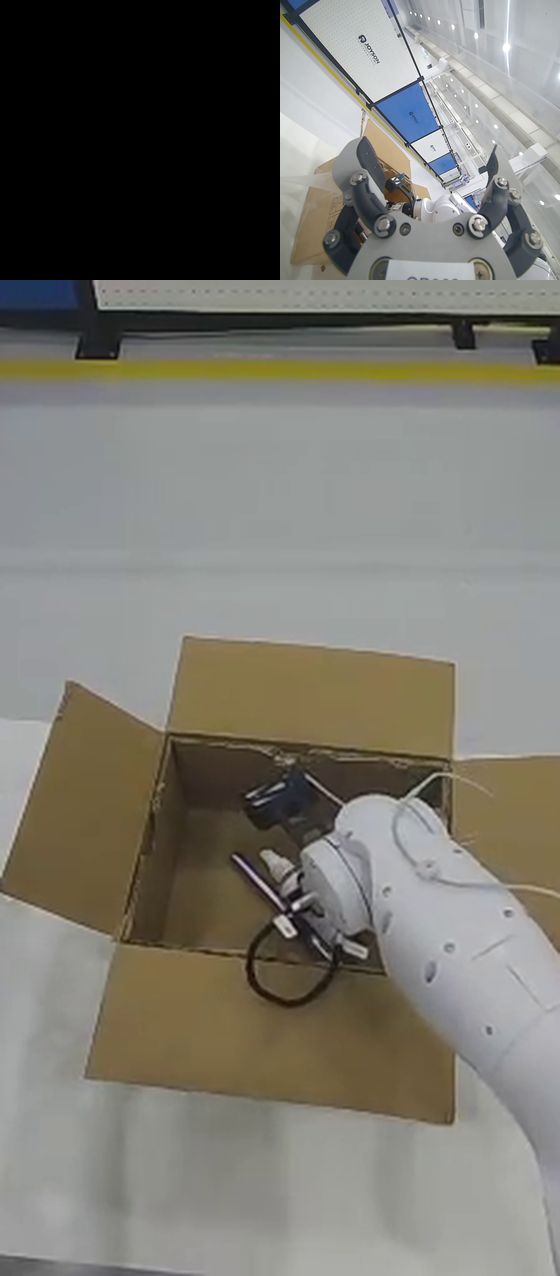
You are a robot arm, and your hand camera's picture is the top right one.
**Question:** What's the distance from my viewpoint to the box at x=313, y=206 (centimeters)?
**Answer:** 29.7 cm

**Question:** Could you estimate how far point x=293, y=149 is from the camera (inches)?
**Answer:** 13.9 in

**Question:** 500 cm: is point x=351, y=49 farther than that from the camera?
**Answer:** no

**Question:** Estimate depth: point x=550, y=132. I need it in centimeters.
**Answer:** 586.0 cm

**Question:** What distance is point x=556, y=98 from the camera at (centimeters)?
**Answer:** 513.1 cm

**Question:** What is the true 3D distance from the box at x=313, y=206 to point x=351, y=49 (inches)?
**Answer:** 87.5 in

